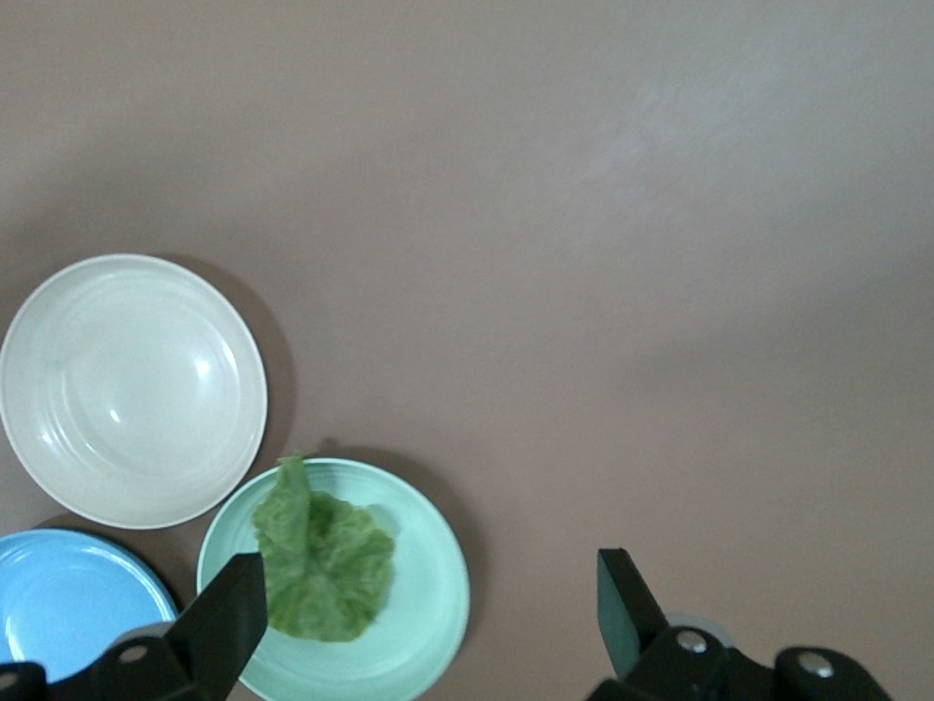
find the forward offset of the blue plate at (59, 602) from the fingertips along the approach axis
Estimated 26.2 cm.

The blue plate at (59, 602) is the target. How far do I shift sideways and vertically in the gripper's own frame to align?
It's 31.1 cm left and 16.8 cm down in the gripper's frame.

